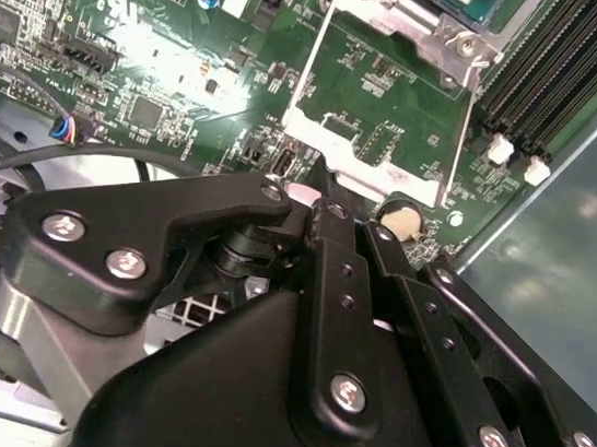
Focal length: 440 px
1. Judging by depth only, is the spot at 408,107 nearer to the viewer than the spot at 133,220? (yes/no)
no
2. I want to know how far the spot at 143,234 is from the camera. A rough figure will do.
~8cm
3. What's the distance to the spot at 379,285 from the camera position? A rough figure will do.
~11cm
4. What is the direct line distance between the spot at 434,151 and the spot at 143,234? A rough figure will do.
~14cm
5. Quick one: depth of the spot at 434,151? A rough figure will do.
~19cm
6. How far back from the lens is the spot at 258,321? A rough figure will do.
~8cm
7. Estimate the camera's range to the spot at 513,302. A rough figure will do.
~18cm
8. What is the direct line distance between the spot at 258,321 and the spot at 513,302? A rough figure will do.
~14cm
